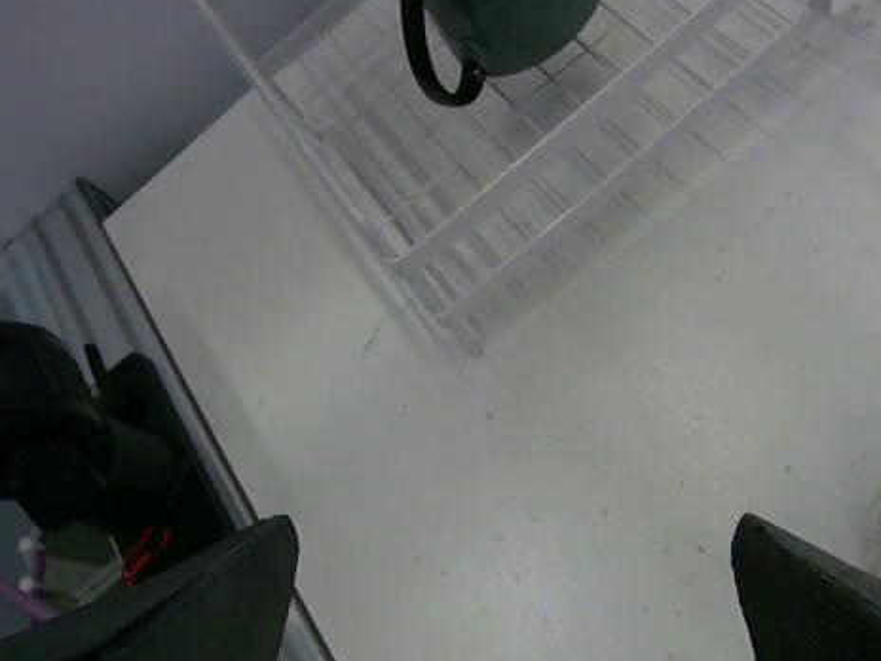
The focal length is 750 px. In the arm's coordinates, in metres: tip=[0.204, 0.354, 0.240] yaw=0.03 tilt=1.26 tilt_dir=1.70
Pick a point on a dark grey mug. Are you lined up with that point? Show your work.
Dark grey mug: at (504, 16)
Going straight down, the gripper lands at: (666, 633)
Error right in the picture ≈ -0.041 m
Error up in the picture ≈ 0.278 m
Picture right, in the arm's axes = (cos(yaw), sin(yaw)) = (cos(0.03), sin(0.03)) = (1.000, 0.030)
Picture up, in the arm's axes = (-sin(yaw), cos(yaw)) = (-0.030, 1.000)
Move = error right × picture right + error up × picture up = -0.041 × (1.000, 0.030) + 0.278 × (-0.030, 1.000) = (-0.049, 0.277) m
Target = tip + move = (0.204, 0.354) + (-0.049, 0.277) = (0.155, 0.631) m
Length of the move = √((-0.049)² + 0.277²) = 0.281 m
Lined up (within 0.02 m)? 0.281 ≥ 0.02, so no
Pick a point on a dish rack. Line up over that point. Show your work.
Dish rack: at (542, 154)
Going straight down, the gripper lands at: (666, 633)
Error right in the picture ≈ -0.025 m
Error up in the picture ≈ 0.197 m
Picture right, in the arm's axes = (cos(yaw), sin(yaw)) = (cos(0.03), sin(0.03)) = (1.000, 0.030)
Picture up, in the arm's axes = (-sin(yaw), cos(yaw)) = (-0.030, 1.000)
Move = error right × picture right + error up × picture up = -0.025 × (1.000, 0.030) + 0.197 × (-0.030, 1.000) = (-0.031, 0.196) m
Target = tip + move = (0.204, 0.354) + (-0.031, 0.196) = (0.173, 0.550) m
Length of the move = √((-0.031)² + 0.196²) = 0.198 m
Lined up before moving (within 0.02 m)? 0.198 ≥ 0.02, so no
